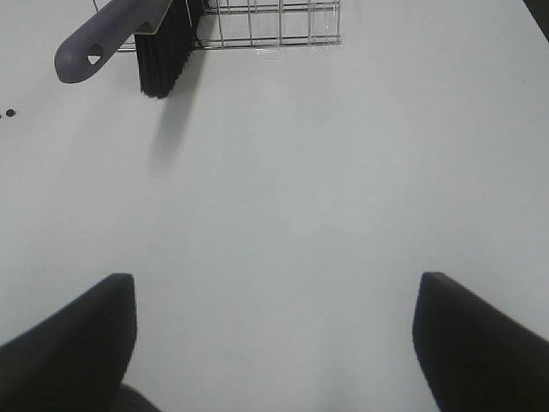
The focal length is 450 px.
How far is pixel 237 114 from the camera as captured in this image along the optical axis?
1.611ft

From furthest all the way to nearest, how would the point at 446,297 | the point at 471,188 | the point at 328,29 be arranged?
the point at 328,29
the point at 471,188
the point at 446,297

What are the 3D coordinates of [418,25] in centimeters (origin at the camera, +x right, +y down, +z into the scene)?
(18.6, -23.4, 57.5)

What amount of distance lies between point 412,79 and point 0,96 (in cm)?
48.1

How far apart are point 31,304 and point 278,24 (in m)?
0.44

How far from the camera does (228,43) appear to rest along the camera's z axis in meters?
0.57

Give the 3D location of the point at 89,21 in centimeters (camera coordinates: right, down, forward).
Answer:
(-15.2, -15.2, 36.6)

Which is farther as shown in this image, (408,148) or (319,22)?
(319,22)

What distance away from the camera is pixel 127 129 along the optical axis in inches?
19.08

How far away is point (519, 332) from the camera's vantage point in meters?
0.09

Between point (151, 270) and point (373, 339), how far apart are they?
0.19m

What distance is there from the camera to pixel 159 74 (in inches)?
19.56

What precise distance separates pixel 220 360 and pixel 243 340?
22mm

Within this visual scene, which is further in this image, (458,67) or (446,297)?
(458,67)

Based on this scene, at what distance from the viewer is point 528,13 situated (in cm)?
58.0

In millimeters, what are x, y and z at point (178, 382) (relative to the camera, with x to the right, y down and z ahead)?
(-69, 127, 330)

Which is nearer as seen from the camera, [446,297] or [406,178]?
[446,297]

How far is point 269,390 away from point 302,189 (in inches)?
7.10

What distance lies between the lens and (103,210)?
16.62 inches

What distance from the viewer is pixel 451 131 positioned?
0.46 m

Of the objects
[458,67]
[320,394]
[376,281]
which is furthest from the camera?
[458,67]

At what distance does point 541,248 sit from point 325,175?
0.19 m

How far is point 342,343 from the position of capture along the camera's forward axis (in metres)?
0.34
